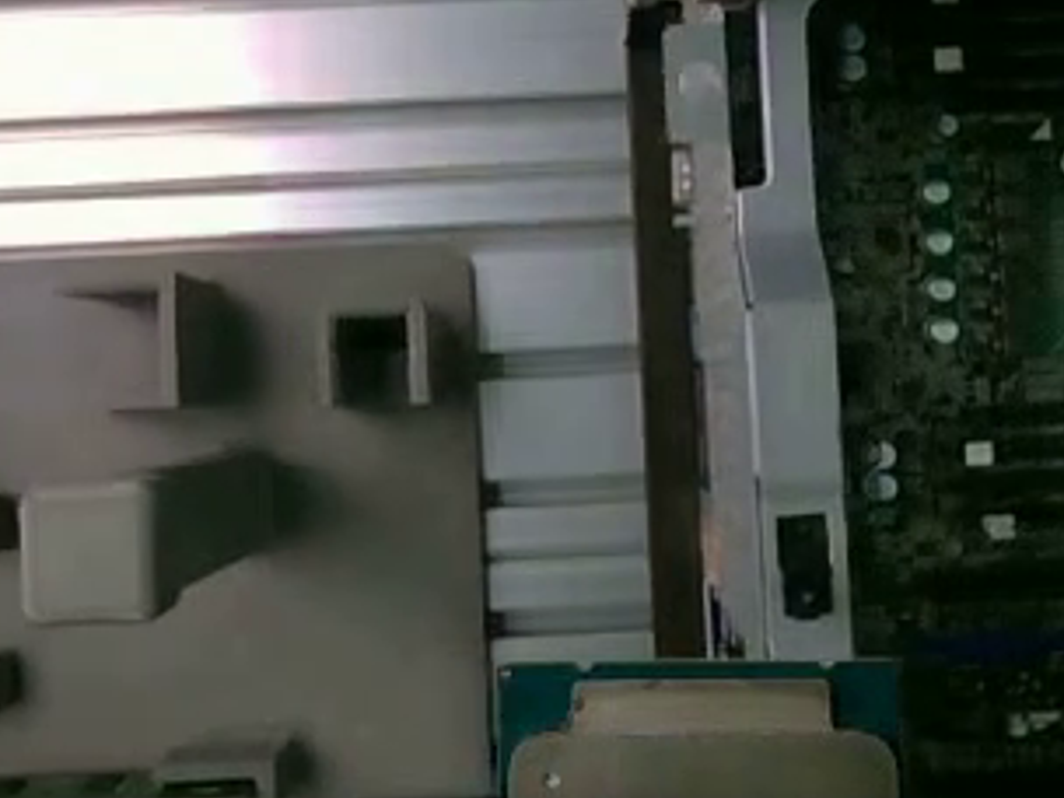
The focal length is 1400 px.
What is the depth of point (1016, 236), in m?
0.41
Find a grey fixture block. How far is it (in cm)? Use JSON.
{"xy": [113, 544], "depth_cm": 28.3}
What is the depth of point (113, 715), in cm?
41.8
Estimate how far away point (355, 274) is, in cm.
42.8
